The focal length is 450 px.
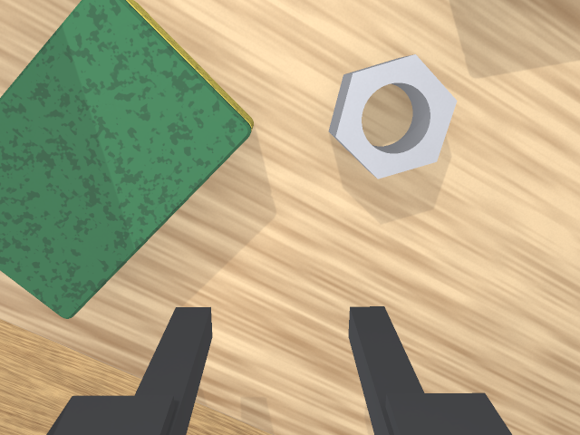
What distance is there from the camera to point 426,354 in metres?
0.21

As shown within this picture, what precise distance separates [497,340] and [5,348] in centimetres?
123.5

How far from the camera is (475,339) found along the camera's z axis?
0.688 feet

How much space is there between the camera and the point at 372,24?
169mm

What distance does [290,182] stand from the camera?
185 millimetres

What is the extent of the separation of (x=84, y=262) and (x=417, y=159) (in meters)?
0.12

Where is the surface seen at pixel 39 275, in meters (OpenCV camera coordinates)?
(-0.087, 0.020, 0.157)

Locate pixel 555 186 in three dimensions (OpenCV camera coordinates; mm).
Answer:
(112, -13, 191)

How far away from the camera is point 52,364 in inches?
44.60

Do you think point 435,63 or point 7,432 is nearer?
point 435,63

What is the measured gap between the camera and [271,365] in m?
0.21

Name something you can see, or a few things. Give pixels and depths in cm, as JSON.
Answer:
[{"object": "nut", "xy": [422, 124], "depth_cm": 16.7}, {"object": "sponge", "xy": [103, 149], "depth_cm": 14.6}]

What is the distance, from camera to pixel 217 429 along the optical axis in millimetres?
1210

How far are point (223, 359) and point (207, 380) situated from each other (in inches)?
0.53

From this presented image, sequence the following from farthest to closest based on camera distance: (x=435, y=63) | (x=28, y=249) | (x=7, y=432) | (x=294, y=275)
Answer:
(x=7, y=432) → (x=294, y=275) → (x=435, y=63) → (x=28, y=249)

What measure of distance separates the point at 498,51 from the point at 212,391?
7.51 inches

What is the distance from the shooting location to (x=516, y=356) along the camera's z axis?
21.3cm

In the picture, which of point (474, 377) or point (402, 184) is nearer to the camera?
point (402, 184)
